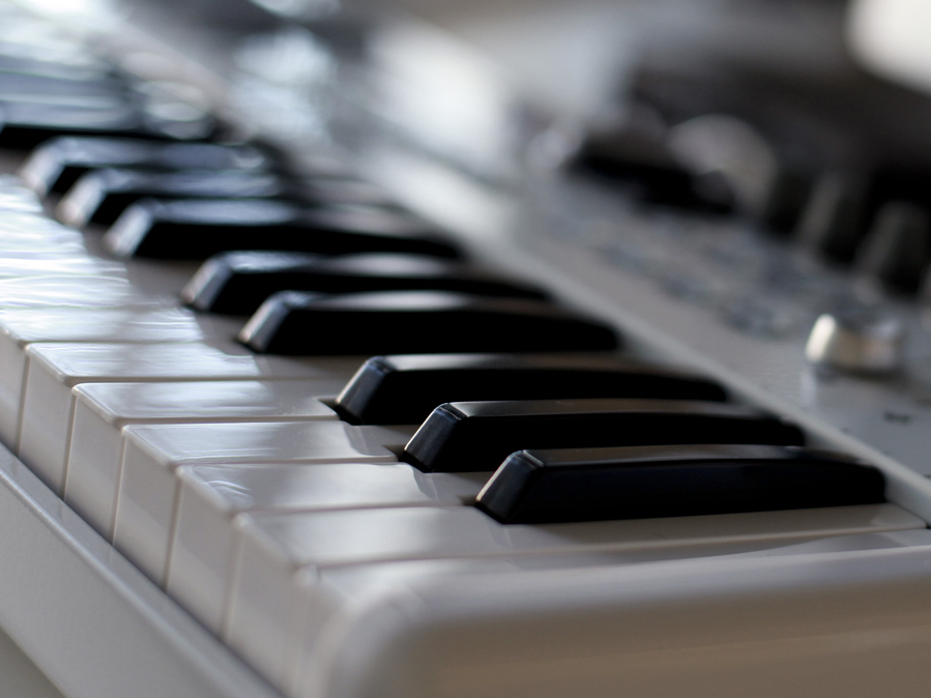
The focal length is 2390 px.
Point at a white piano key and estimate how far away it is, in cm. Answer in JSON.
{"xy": [477, 540], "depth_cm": 38.7}
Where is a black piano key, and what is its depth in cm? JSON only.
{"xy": [674, 483], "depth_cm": 41.9}
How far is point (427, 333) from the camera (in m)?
0.478
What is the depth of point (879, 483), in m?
0.454
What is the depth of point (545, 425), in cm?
42.9
